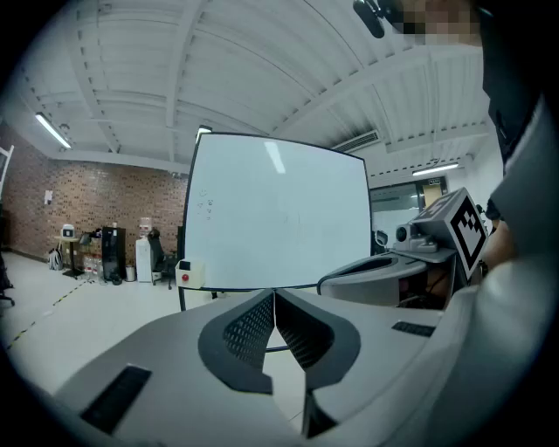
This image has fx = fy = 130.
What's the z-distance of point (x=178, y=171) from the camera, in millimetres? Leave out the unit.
2760
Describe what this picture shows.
A fisheye view past a grey and black gripper shows a room with a white ceiling, a brick wall on the left, a large standing panel in the middle and equipment around the sides.
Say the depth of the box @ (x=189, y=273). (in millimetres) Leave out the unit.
501
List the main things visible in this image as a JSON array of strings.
["whiteboard", "gripper", "brick wall", "white ceiling", "ceiling lights", "box with a black-and-white square marker", "white box with a red button", "table", "floor"]
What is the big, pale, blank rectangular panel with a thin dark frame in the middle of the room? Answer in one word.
Whiteboard
